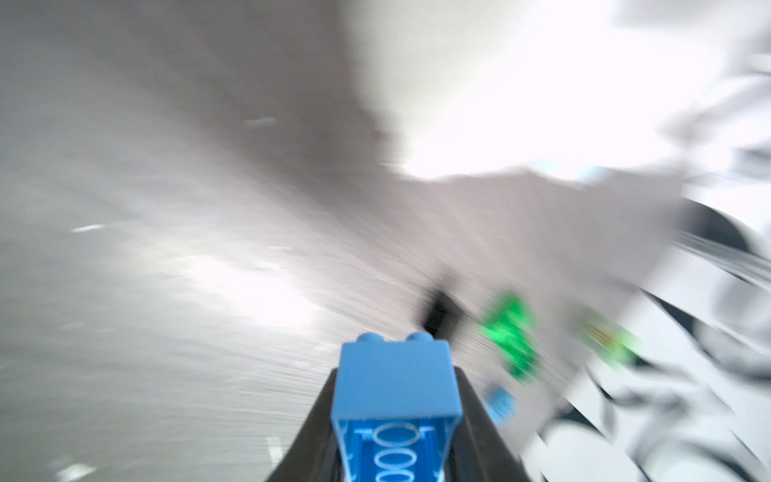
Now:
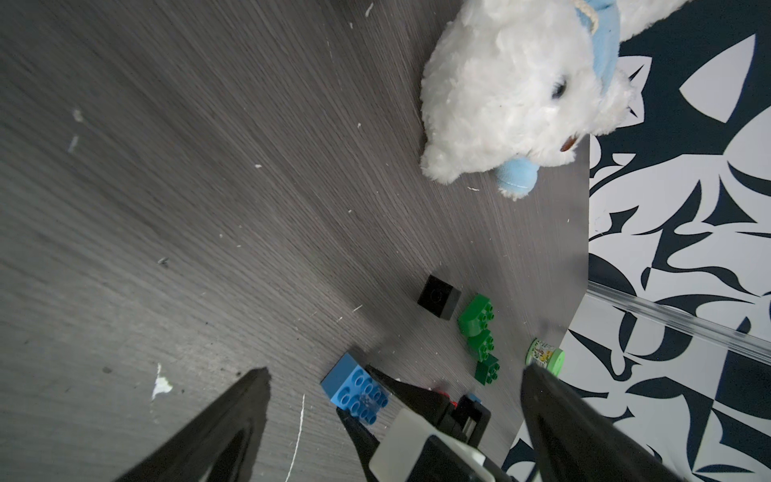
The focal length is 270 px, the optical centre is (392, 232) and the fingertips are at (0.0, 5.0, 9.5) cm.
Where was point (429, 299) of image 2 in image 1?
[430, 324]
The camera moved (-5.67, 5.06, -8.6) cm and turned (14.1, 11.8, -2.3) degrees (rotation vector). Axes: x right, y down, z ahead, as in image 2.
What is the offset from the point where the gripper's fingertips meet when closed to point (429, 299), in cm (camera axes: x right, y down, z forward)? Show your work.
Match in image 1: (430, 324)
Lens distortion: small
Corrected for the turn = (430, 324) rotated by (-14.1, -11.8, 2.3) degrees = (369, 406)
Shift in y = 406 - 299 = 107 px
Pixels from centre = 406 - 232 = 174 px
Depth = (focal length · move down - pixels from centre · move ahead) / shift = (270 · 5.06 - 174 · (-8.6)) / 107 = (1366.2 - (-1496.4)) / 107 = 2862.6 / 107 = 26.8 cm
Right of the camera ≈ 3.7 cm
Down from the camera ≈ 6.3 cm
From the fingertips = (right, down, depth) - fingertips = (3.7, 6.3, 26.8) - (0.0, 5.0, 9.5) = (3.7, 1.3, 17.3) cm
Between the fingers? no
